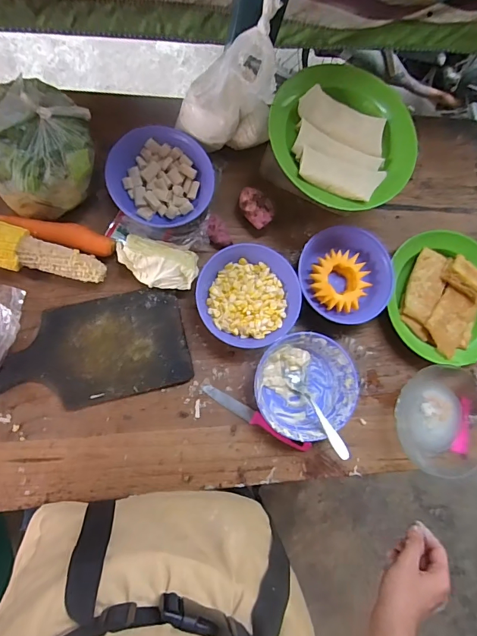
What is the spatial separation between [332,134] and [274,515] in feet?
4.288

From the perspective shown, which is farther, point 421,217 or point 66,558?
point 421,217

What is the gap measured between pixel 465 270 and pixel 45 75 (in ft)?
5.669

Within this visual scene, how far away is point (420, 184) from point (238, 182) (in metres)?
0.352

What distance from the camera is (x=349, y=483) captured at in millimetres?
1539

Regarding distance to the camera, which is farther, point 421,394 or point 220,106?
point 421,394

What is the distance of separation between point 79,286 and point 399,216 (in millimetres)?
556

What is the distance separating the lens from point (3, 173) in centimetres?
51.8

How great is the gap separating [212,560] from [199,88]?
1.873 feet

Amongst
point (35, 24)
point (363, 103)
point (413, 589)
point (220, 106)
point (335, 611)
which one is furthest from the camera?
point (335, 611)

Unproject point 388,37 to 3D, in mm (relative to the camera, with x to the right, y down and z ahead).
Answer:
(367, -690, 1003)

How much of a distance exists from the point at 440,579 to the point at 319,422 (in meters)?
0.228

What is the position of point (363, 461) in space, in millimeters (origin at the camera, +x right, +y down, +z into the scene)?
(193, 222, 631)

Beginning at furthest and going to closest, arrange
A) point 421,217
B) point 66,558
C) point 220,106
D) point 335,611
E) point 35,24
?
point 335,611 > point 35,24 > point 421,217 > point 220,106 > point 66,558

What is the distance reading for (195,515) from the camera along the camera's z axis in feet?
1.466

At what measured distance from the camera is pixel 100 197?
626mm

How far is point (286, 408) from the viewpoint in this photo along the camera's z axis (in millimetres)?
615

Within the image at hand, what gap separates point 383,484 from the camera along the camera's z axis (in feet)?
5.220

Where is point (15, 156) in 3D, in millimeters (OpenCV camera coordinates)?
(-274, -198, 502)

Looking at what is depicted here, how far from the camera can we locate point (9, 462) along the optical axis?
1.748 ft

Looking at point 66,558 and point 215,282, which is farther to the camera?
point 215,282

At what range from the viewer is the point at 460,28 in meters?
0.985

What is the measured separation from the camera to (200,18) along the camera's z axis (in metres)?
0.918
